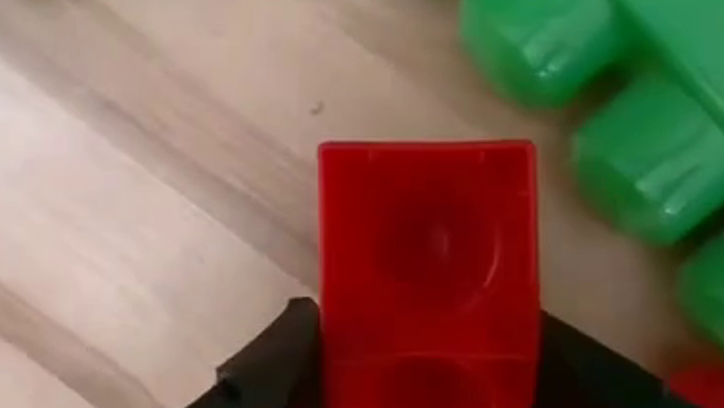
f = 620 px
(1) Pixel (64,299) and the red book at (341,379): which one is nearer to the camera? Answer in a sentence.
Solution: This photo doesn't show any red book.
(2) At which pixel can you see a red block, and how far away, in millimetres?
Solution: (426,324), 88mm
